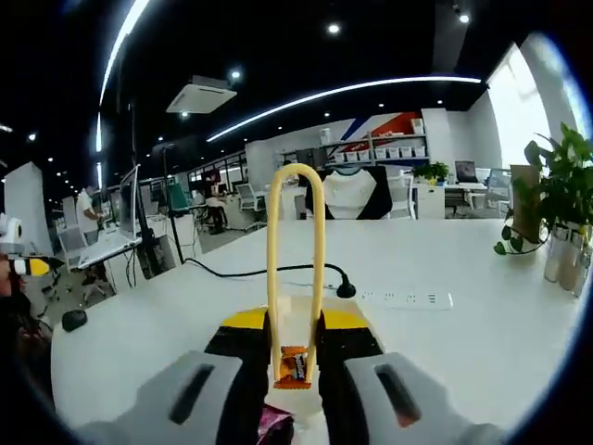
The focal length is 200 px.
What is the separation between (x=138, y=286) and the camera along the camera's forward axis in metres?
0.419

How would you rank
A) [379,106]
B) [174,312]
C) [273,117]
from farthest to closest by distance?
1. [273,117]
2. [379,106]
3. [174,312]

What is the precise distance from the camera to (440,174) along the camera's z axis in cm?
211.6

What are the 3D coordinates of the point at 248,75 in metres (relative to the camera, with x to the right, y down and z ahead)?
(-0.753, -2.442, 2.543)

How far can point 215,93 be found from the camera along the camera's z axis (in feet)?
7.579

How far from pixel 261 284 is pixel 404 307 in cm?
30.3

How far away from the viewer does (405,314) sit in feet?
0.818

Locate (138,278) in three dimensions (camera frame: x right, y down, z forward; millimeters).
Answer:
(-1536, 568, 1418)

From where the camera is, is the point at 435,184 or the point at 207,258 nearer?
the point at 207,258

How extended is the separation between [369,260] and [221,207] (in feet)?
13.677

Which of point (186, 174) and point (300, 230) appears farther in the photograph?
point (186, 174)

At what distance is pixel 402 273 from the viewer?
0.372 metres

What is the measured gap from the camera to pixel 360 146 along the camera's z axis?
4453mm

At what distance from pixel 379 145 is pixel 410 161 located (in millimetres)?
877

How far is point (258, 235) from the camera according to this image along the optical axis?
0.844 m

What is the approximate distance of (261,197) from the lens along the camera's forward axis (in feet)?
12.206

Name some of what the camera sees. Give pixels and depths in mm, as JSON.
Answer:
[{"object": "white table", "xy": [435, 343], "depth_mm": 171}, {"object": "orange-wrapped candy", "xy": [295, 365], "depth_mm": 103}]

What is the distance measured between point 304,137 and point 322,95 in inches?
89.61
